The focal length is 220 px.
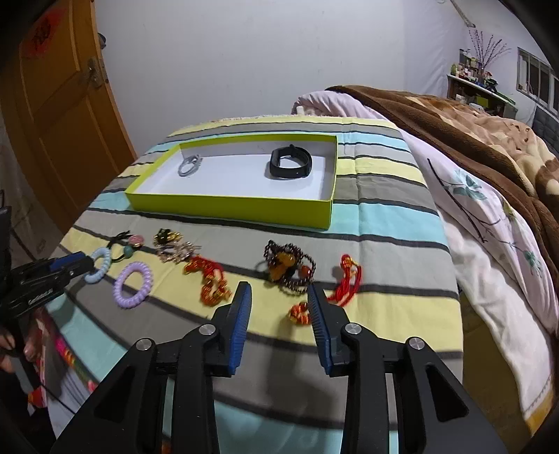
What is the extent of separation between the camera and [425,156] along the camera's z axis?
1.156ft

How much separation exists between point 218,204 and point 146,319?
0.132 meters

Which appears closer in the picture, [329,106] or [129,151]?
[329,106]

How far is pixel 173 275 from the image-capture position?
18.5 cm

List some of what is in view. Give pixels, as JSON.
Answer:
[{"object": "brown blanket", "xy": [472, 119]}, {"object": "dark bead bracelet", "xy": [288, 267]}, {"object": "wooden door", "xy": [59, 115]}, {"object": "red cord bracelet", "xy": [344, 279]}]

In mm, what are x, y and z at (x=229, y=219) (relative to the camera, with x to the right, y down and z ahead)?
(-52, -16, 225)

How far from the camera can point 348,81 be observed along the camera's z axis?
3.880ft

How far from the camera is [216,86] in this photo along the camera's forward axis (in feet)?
3.423

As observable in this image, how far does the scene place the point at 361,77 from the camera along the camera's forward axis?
45.82 inches

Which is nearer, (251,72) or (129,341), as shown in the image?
(129,341)

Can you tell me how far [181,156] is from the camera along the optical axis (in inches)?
13.95

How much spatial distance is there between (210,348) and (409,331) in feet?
0.439

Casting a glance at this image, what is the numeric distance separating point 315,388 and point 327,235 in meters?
0.132

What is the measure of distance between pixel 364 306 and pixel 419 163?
37.4 cm

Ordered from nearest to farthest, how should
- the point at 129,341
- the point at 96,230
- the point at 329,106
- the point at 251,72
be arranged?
the point at 129,341 → the point at 96,230 → the point at 329,106 → the point at 251,72

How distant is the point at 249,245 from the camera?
0.652 feet

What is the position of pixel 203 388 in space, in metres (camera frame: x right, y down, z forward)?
(-0.022, 0.046, 0.049)

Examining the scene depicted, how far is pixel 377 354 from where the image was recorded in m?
0.060
